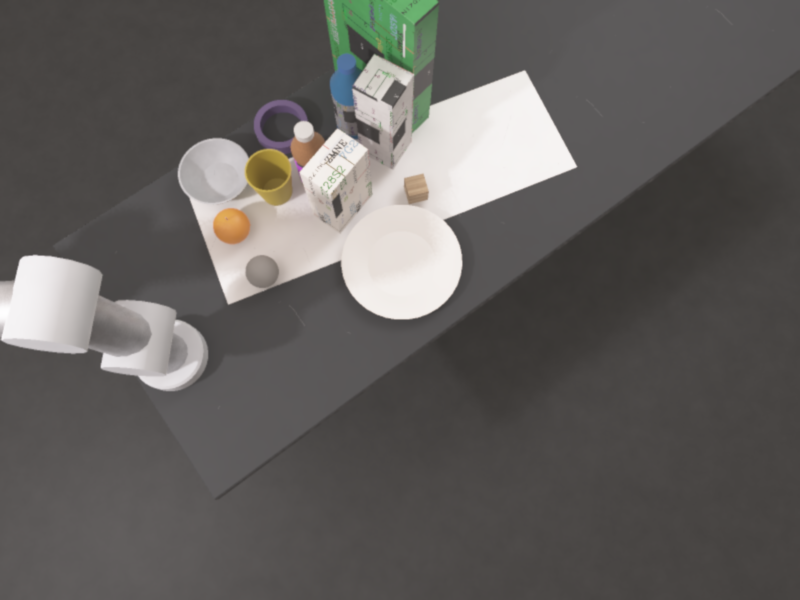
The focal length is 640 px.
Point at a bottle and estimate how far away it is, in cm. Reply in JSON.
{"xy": [345, 94], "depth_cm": 105.7}
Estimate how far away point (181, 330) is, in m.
1.063
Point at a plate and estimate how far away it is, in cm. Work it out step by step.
Location: (401, 262)
Endpoints: (342, 262), (461, 262)
Size in pixels = 461 − 342 = 119 px
Actual size ≈ 20.8 cm
Depth = focal length × actual size ÷ size in pixels = 640 × 20.8 ÷ 119 = 111.9 cm
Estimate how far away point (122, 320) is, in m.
0.839
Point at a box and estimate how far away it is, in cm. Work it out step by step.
Location: (384, 110)
Endpoints: (355, 110), (412, 113)
Size in pixels = √((412 − 355)² + (113 − 110)²) = 57 px
Actual size ≈ 9.7 cm
Depth = focal length × actual size ÷ size in pixels = 640 × 9.7 ÷ 57 = 108.9 cm
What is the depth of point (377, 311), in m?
1.090
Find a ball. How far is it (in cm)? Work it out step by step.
Location: (262, 271)
Endpoints: (245, 271), (278, 271)
Size in pixels = 278 − 245 = 33 px
Actual size ≈ 5.4 cm
Depth = focal length × actual size ÷ size in pixels = 640 × 5.4 ÷ 33 = 104.7 cm
